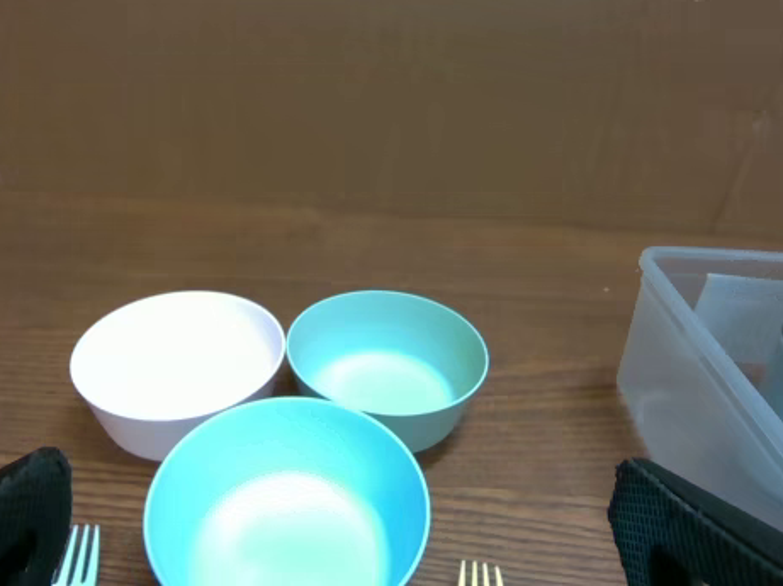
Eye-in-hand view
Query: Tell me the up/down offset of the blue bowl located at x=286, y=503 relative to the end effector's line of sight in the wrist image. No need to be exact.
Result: 15 centimeters down
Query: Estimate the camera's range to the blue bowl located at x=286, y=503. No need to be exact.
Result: about 28 centimeters
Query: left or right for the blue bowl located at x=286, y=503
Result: left
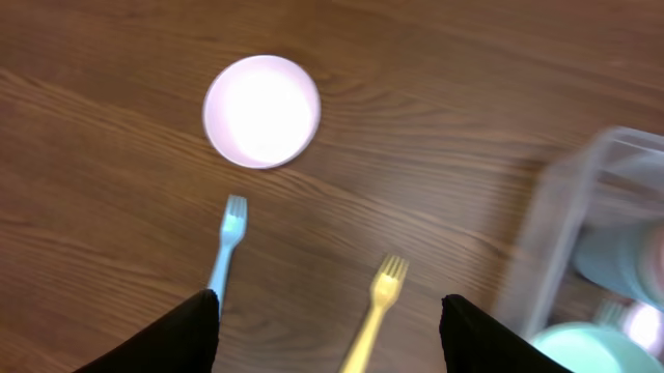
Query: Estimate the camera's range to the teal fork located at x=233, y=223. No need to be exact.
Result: about 37 centimeters
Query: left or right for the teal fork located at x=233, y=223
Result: left
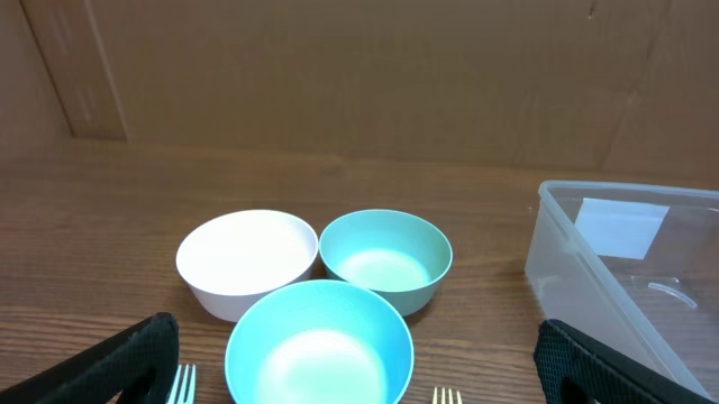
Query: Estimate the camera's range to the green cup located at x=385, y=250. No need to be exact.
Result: about 39 centimeters
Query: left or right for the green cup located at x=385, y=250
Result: right
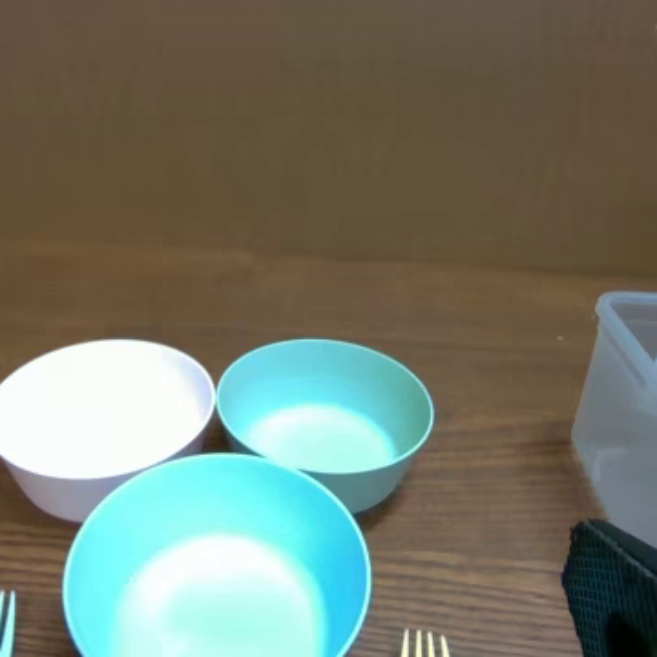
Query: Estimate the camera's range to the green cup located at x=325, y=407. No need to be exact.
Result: about 39 centimeters
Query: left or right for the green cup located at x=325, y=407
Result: right
